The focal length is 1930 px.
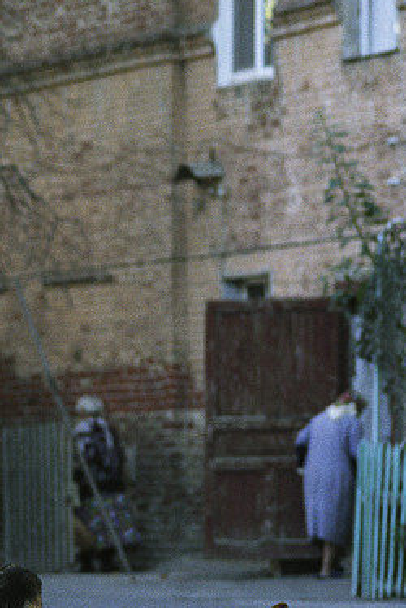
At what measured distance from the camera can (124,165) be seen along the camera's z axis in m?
23.1

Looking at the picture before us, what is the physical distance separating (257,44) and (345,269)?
3555mm

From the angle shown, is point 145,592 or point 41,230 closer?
point 145,592

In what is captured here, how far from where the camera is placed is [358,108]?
20887 millimetres

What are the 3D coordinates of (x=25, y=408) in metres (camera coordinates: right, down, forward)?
(-2.19, 1.29, 23.81)

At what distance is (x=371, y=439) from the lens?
19273 millimetres

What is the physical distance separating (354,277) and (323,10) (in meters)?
3.21

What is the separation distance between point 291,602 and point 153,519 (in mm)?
6519

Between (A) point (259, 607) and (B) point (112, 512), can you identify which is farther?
(B) point (112, 512)

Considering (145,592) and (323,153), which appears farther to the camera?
(323,153)

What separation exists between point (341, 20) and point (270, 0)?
1381mm

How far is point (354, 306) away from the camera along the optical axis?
65.7 feet

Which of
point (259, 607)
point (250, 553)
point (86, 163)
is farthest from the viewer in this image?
point (86, 163)

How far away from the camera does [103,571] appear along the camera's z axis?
2143 centimetres

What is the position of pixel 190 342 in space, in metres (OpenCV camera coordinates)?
(-0.14, 0.44, 22.46)

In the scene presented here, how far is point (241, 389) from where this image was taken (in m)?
20.1

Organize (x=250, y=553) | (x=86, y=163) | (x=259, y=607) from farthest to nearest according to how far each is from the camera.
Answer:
(x=86, y=163) → (x=250, y=553) → (x=259, y=607)

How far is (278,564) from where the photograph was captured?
1987cm

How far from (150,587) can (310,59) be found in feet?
21.4

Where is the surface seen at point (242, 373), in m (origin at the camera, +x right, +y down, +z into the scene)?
(0.41, 0.72, 20.11)

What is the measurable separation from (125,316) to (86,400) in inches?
58.8

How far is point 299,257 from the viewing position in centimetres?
2119

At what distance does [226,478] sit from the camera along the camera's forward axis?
20237 millimetres
